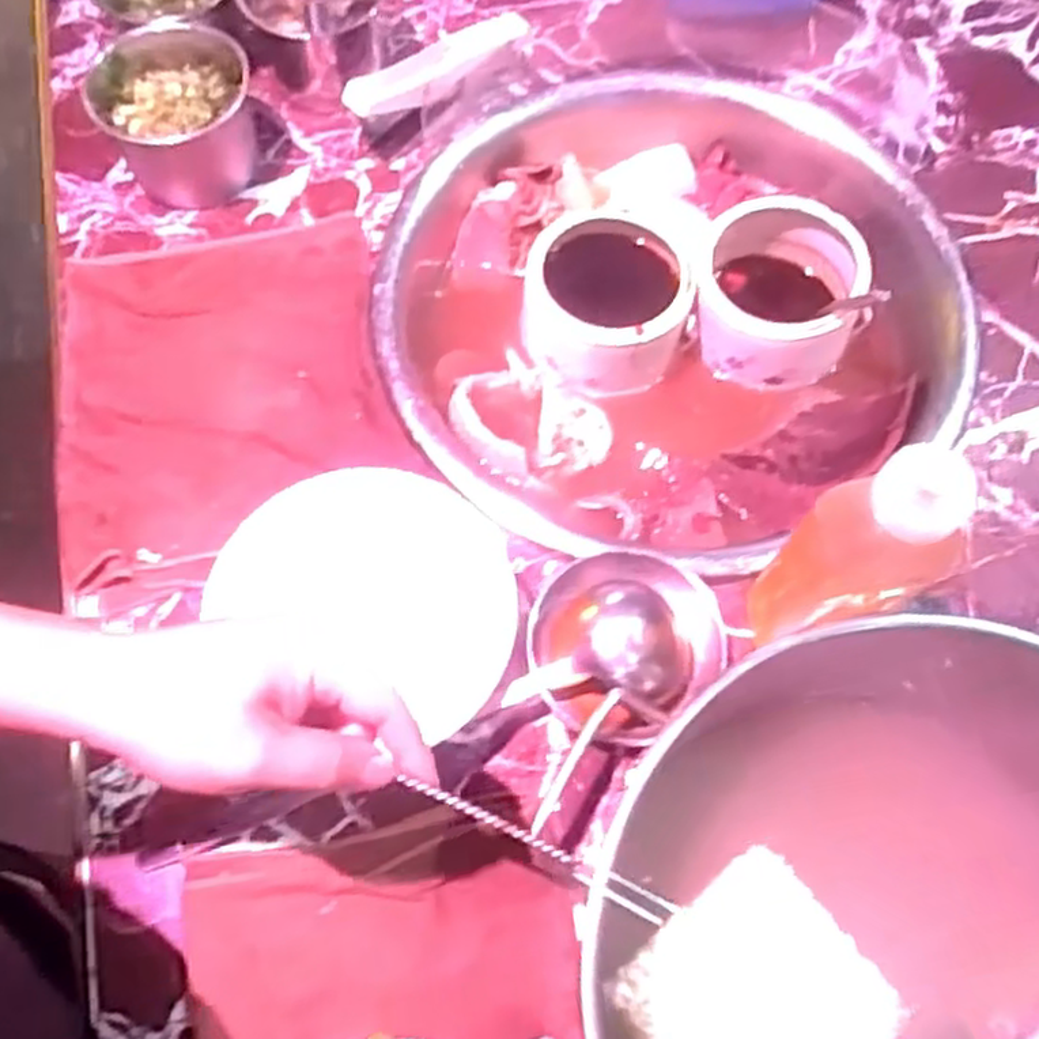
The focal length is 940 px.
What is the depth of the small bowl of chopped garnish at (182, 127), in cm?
71.9
